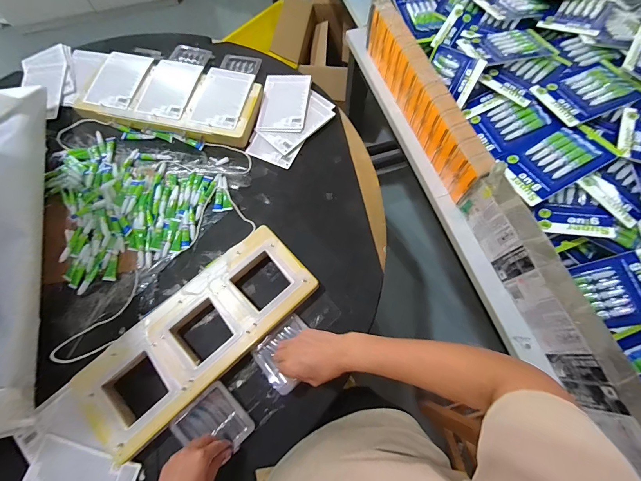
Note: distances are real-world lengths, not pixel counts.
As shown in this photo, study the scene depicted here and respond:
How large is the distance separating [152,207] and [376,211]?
48.2 centimetres

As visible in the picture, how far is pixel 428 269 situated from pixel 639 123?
1.080 m

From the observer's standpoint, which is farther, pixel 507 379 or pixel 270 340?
pixel 270 340

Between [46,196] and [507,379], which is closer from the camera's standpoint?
[507,379]

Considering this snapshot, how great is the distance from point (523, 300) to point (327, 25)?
149.8cm

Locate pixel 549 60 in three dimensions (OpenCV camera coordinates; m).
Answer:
(0.464, -0.363, 0.612)

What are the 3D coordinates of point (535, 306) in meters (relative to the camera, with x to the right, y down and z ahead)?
(0.381, 0.117, 0.534)

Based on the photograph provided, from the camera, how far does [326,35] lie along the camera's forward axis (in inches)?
57.15

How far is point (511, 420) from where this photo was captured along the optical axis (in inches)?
10.16

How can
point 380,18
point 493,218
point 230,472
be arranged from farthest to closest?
1. point 380,18
2. point 493,218
3. point 230,472

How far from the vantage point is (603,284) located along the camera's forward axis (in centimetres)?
52.8

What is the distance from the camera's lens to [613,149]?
1.737 feet

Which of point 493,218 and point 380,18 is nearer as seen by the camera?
point 493,218

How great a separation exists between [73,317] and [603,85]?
1102mm

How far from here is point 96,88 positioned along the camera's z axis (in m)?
0.732

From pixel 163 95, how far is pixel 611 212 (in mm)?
945

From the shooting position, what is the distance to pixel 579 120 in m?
0.560

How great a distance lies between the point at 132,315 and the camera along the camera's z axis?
1.916 feet

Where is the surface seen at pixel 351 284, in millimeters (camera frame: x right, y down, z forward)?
(61, 87, 604)

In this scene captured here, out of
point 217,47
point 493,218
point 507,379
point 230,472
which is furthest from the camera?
point 217,47

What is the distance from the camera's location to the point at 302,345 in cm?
44.3

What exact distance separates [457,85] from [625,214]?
38.5 cm

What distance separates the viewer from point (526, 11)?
673mm
